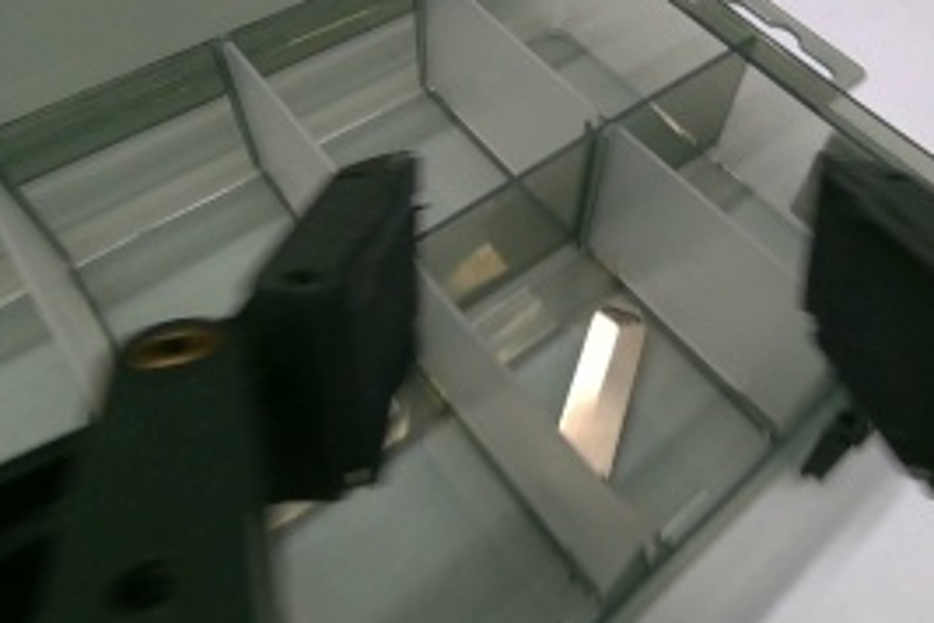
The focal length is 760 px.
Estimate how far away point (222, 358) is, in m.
0.07
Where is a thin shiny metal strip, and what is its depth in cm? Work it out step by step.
Position in the image: (592, 425)
Opposite edges: (574, 381), (628, 396)
Span in the image = √((628 − 574)² + (396 − 381)²) = 56 px
Physical span ≈ 1.2 cm
Depth = focal length × physical span ÷ span in the image = 760 × 1.2 ÷ 56 = 16.3 cm
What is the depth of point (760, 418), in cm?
15.6
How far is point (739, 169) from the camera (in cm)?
19.5
